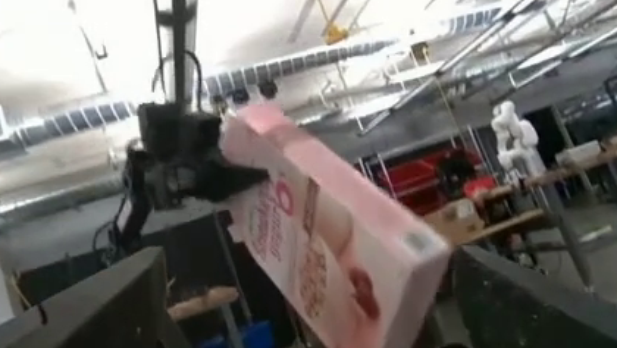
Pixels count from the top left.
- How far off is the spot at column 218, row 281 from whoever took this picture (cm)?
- About 419.3 centimetres.
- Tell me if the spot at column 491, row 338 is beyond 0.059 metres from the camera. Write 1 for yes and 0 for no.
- 1
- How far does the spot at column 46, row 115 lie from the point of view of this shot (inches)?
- 143.8 inches from the camera.
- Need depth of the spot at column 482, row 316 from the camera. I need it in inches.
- It's 3.8 inches away.
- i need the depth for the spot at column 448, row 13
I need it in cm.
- It's about 466.7 centimetres away.
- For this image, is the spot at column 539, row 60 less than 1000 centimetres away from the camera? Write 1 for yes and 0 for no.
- 1
